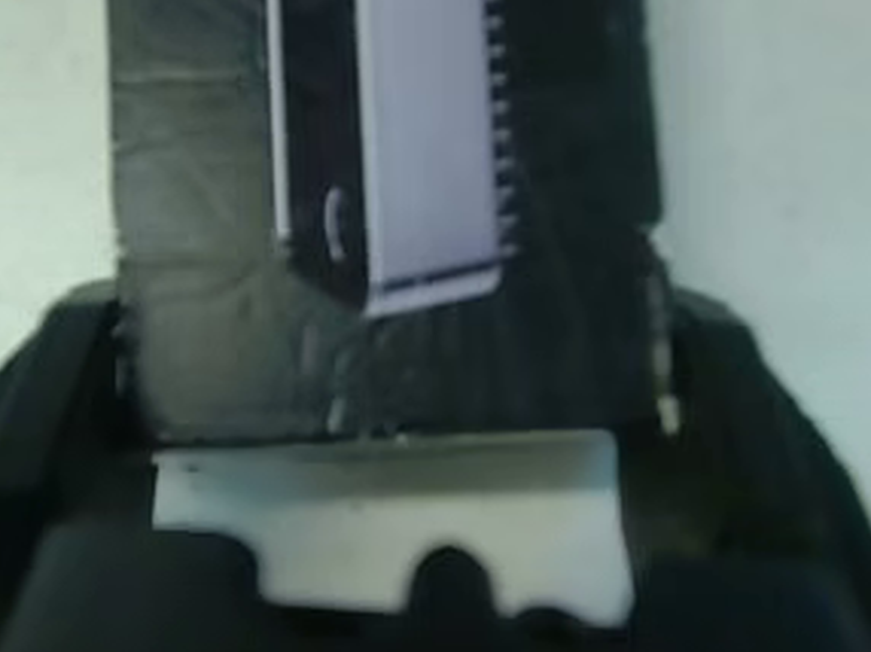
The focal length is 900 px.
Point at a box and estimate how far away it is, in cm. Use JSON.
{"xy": [388, 199], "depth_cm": 9.1}
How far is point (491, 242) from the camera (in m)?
0.091
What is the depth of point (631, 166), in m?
0.092
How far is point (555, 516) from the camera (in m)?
0.114
